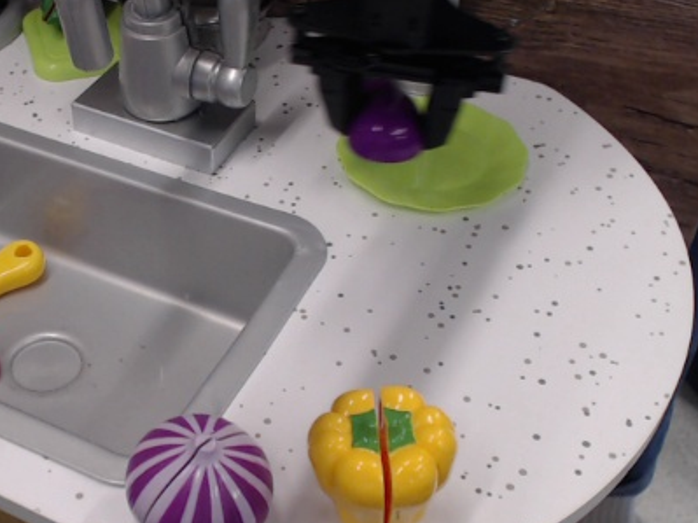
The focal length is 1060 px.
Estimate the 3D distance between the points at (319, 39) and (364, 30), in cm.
2.8
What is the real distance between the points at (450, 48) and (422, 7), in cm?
2.7
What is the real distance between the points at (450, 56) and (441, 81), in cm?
1.1
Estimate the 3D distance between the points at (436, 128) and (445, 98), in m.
0.023
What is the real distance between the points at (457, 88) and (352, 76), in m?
0.061
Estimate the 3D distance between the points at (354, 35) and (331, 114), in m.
0.053
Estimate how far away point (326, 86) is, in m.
0.509
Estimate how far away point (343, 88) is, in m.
0.508
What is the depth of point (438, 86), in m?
0.487
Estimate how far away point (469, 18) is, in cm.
48.0
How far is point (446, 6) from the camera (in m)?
0.485
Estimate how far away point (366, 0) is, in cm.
46.0
